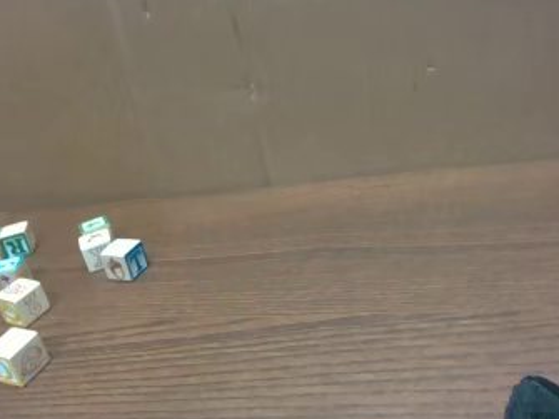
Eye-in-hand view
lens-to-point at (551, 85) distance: 55 cm
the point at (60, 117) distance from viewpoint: 68 cm
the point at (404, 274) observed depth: 44 cm
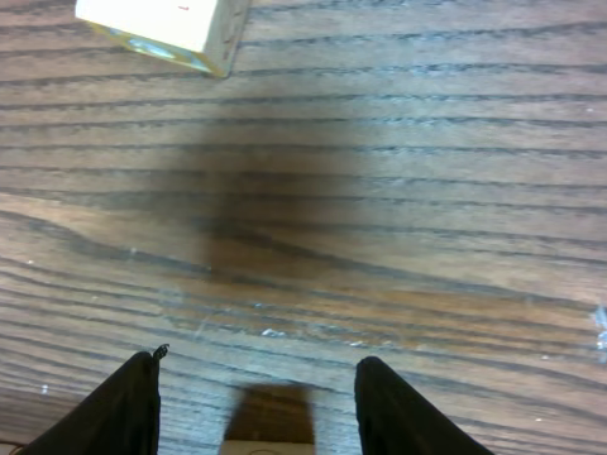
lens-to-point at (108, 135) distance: 12 cm
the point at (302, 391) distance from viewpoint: 13 cm
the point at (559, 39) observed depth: 11 cm
